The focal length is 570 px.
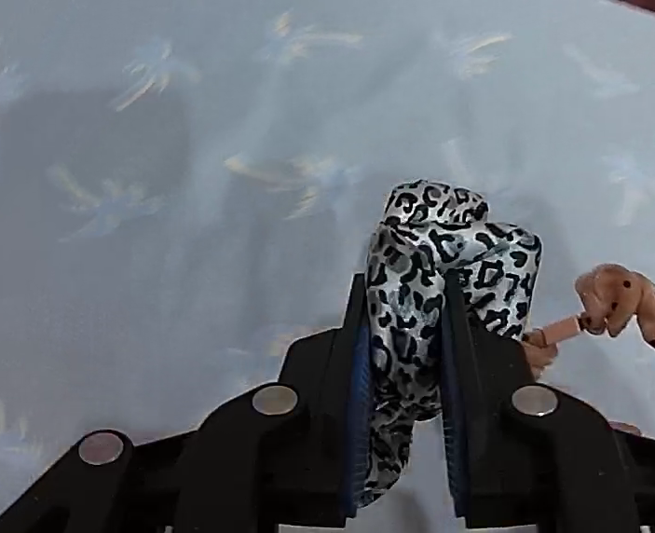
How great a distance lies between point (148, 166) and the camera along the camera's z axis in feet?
0.79

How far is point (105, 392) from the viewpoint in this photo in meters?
0.20

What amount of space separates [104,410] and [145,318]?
40 millimetres

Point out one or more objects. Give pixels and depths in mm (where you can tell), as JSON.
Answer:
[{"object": "leopard-print scrunchie", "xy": [445, 254], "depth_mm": 115}, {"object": "tan scrunchie", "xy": [632, 310]}]

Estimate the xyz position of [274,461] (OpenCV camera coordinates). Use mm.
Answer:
(-8, 28, 78)

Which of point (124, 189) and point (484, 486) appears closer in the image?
point (484, 486)

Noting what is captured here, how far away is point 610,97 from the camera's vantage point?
0.30 metres

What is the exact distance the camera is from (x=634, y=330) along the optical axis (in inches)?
9.28

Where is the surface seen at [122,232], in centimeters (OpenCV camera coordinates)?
(-8.5, -1.1, 22.6)

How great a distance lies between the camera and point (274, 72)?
0.27m

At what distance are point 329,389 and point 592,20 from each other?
352mm

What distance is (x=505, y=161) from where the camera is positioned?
0.874 ft

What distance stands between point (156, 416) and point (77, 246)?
76 millimetres

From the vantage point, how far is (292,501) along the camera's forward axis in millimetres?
74

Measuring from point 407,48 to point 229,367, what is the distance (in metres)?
0.19

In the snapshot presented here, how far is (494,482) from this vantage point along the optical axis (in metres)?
0.07

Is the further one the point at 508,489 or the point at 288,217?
the point at 288,217

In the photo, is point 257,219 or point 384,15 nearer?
point 257,219
